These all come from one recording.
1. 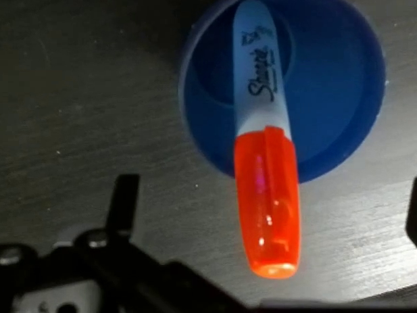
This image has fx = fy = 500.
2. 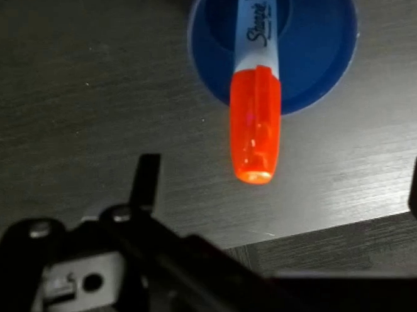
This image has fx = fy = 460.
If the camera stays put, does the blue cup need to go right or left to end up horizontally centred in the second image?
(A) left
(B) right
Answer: (A)
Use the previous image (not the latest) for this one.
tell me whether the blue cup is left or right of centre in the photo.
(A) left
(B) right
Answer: (B)
